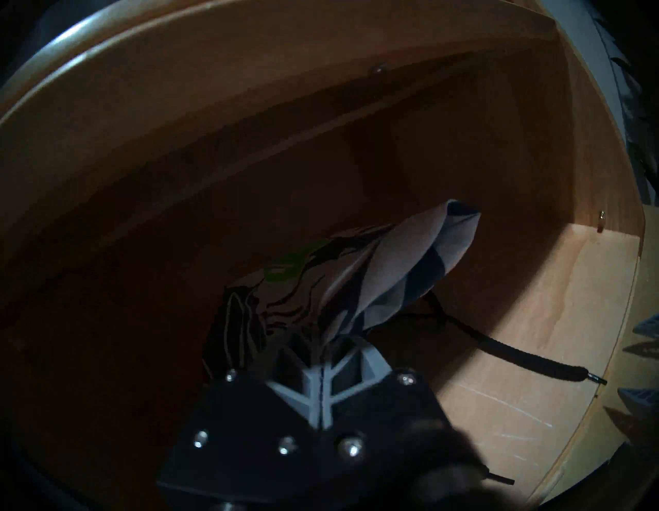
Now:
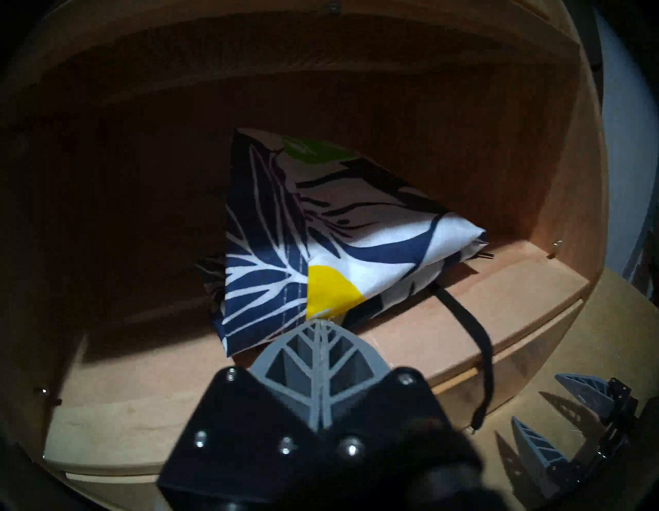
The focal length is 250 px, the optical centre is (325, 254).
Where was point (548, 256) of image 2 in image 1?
[597, 230]
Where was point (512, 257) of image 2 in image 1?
[573, 246]
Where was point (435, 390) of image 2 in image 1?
[582, 417]
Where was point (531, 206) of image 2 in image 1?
[563, 189]
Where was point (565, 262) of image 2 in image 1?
[615, 229]
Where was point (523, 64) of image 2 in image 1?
[503, 57]
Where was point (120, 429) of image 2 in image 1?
out of view
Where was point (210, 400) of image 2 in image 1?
on the gripper
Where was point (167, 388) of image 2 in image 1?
out of view
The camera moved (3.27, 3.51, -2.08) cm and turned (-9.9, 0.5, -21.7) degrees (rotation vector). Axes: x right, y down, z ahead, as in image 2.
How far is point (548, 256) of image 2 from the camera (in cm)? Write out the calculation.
Same point in image 1: (597, 230)
Lens distortion: too large to triangulate
Depth by eye ≈ 18.5 cm
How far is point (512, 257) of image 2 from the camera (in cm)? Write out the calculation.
Same point in image 1: (573, 246)
Lens distortion: too large to triangulate
Depth by eye ≈ 18.8 cm
